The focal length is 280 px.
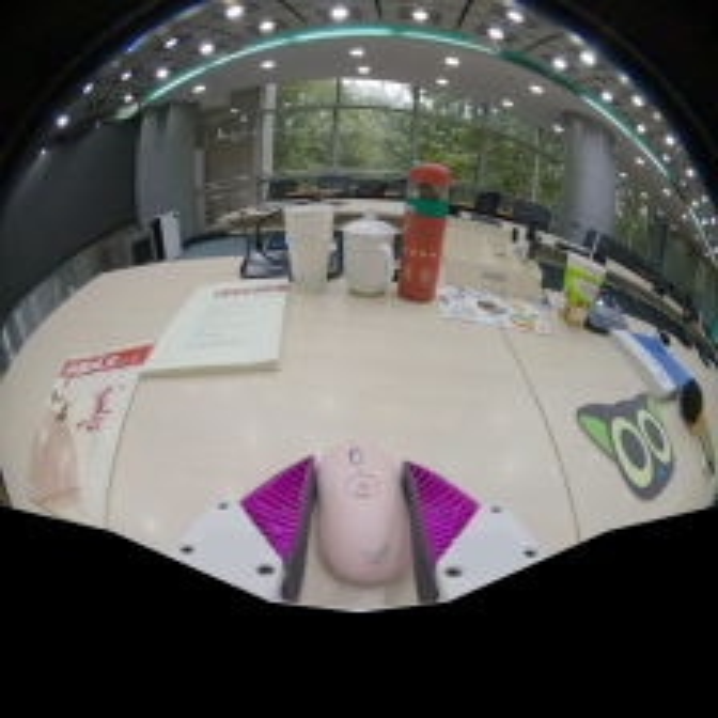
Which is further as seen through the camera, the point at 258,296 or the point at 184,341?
the point at 258,296

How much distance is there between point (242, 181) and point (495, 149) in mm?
4718

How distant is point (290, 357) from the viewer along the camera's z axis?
0.308 m

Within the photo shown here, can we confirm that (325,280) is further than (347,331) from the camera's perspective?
Yes

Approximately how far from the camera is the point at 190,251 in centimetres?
360.7

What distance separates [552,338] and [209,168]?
5768 mm

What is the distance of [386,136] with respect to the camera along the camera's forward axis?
3.713m

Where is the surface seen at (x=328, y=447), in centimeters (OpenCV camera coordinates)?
(-2.5, 7.1, 21.5)

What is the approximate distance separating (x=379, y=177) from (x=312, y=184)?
1197 millimetres

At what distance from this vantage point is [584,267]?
0.337 m

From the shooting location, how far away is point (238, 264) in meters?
0.585

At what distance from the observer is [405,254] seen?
1.339 ft

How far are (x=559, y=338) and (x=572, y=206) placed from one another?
418.8cm

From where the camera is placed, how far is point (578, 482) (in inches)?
6.86

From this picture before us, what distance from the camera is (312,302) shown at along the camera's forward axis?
423mm

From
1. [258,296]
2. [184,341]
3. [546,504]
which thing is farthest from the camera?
[258,296]

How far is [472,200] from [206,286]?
536.8 cm

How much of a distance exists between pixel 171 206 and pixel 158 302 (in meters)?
4.618

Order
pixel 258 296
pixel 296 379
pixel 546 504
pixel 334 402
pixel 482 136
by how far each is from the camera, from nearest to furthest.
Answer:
pixel 546 504 < pixel 334 402 < pixel 296 379 < pixel 258 296 < pixel 482 136

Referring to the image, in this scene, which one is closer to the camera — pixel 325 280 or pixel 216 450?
pixel 216 450

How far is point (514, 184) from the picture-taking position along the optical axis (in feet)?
13.056

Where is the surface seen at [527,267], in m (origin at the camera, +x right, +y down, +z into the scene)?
(0.354, -0.191, 0.493)

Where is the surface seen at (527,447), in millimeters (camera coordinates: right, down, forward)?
(154, 82, 214)
